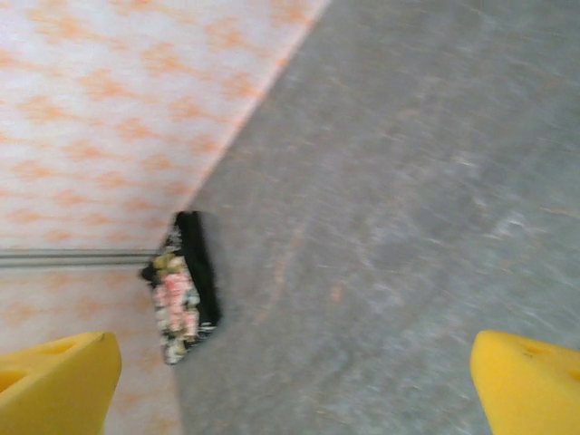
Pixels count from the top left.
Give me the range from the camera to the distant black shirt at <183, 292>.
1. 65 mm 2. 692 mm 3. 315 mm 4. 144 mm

2. 692 mm

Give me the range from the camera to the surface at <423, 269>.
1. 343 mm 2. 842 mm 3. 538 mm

1. 343 mm

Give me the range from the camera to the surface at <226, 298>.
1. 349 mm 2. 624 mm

2. 624 mm

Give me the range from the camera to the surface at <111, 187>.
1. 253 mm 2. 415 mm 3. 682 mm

3. 682 mm

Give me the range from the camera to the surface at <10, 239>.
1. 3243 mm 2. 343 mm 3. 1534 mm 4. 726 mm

4. 726 mm

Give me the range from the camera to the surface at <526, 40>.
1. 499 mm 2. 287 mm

2. 287 mm

